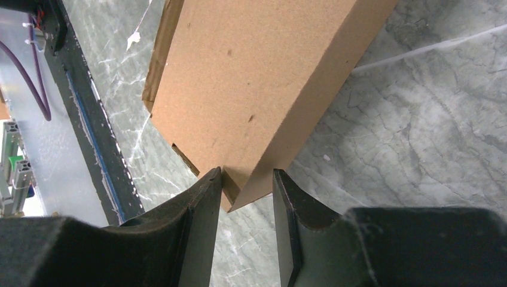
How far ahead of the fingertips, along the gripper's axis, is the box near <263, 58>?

The box near <263, 58>: 2.4 cm.

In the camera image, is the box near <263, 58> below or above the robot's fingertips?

The box near <263, 58> appears above the robot's fingertips in the camera image.

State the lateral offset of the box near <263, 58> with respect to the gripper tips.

About 0.8 cm right.

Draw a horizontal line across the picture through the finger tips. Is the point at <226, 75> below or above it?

The point at <226, 75> appears above the finger tips in the picture.

